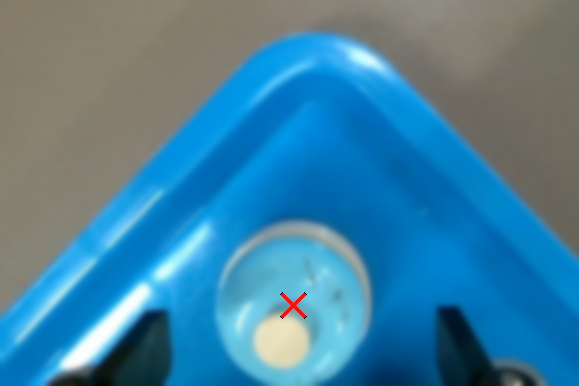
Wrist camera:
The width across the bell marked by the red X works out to 5.7 cm.
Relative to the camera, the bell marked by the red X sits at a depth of 16.0 cm.
